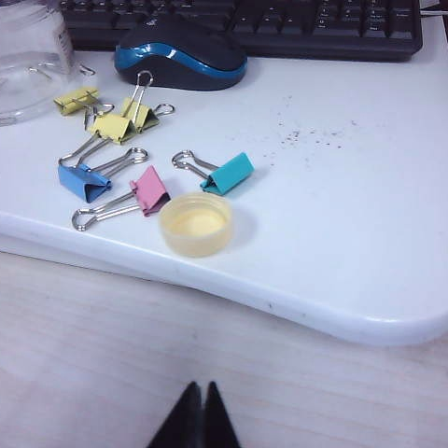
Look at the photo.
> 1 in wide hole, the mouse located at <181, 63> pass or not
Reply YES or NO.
NO
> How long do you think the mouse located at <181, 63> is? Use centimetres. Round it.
close to 9 cm
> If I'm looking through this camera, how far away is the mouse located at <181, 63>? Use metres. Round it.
The depth is 0.29 m.
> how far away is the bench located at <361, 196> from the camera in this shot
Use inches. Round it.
9 in, roughly.
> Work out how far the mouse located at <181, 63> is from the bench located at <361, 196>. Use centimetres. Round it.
About 16 cm, straight-line.
